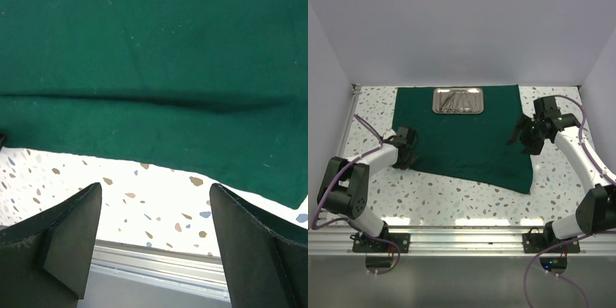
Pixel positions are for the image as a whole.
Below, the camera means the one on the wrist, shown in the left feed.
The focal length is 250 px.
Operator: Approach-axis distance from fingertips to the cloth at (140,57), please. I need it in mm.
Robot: 183
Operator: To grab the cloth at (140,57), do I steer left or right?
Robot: left
